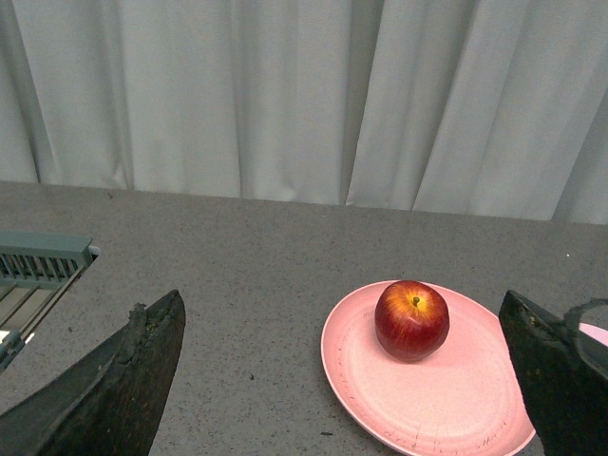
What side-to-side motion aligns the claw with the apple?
Right by 9.8 centimetres.
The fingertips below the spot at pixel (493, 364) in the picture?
No.
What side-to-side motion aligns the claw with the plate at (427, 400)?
Right by 11.5 centimetres.
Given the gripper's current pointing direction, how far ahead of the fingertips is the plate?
Around 16.4 centimetres.
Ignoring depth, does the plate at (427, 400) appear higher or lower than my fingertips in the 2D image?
Lower.
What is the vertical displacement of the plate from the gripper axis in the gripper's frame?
Down by 26.7 centimetres.
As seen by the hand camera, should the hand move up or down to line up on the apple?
Down.
